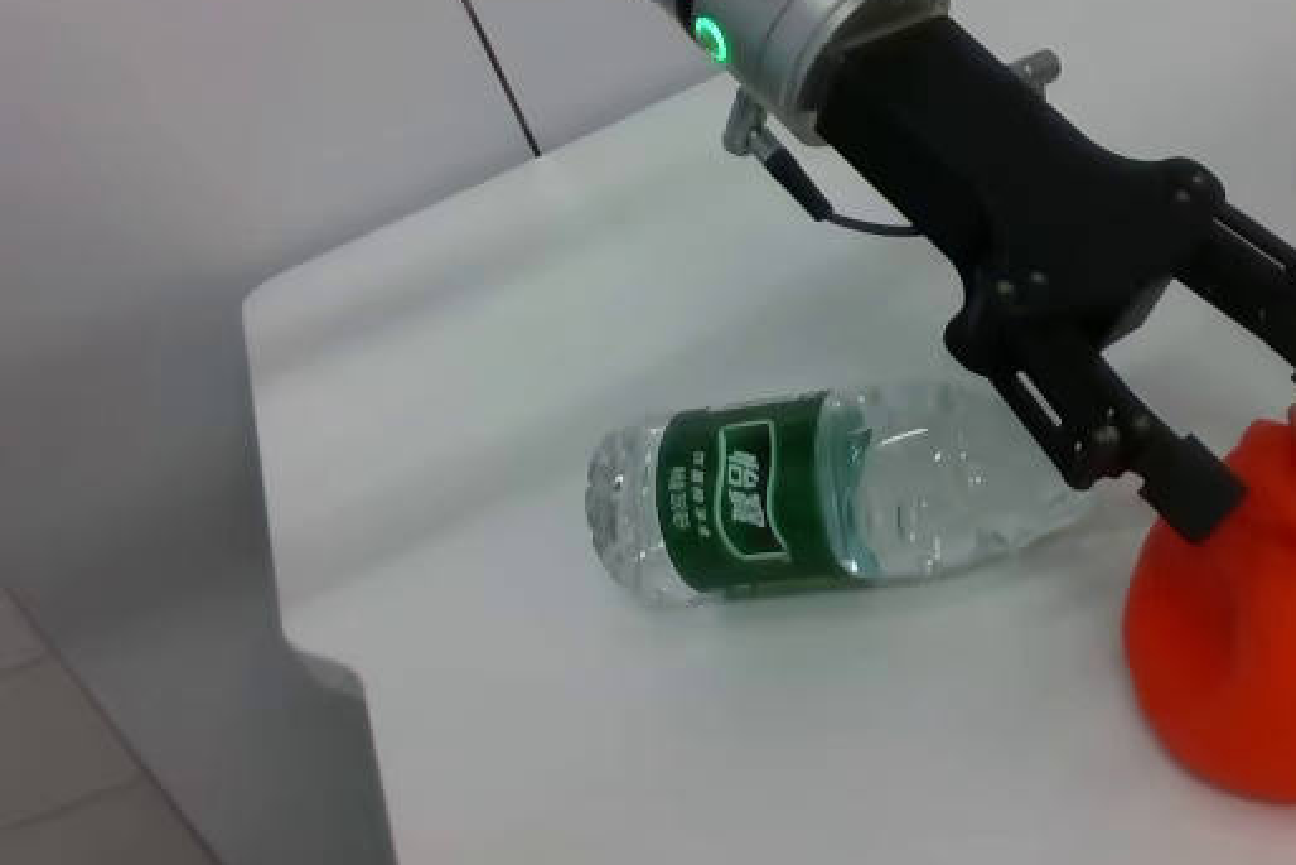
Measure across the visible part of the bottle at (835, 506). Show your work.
Actual size ≈ 5.6 cm
Endpoints: (822, 395), (845, 580)
Size in the image = √((845 - 822)² + (580 - 395)²) = 186 px
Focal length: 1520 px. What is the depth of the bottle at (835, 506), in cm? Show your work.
Depth = focal length · actual size / size in the image = 1520 · 5.6 / 186 = 45.8 cm
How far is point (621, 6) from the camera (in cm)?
91.5
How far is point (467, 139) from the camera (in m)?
0.913
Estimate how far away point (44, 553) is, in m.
0.919
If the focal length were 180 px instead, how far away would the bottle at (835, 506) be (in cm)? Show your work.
Depth = focal length · actual size / size in the image = 180 · 5.6 / 186 = 5.4 cm
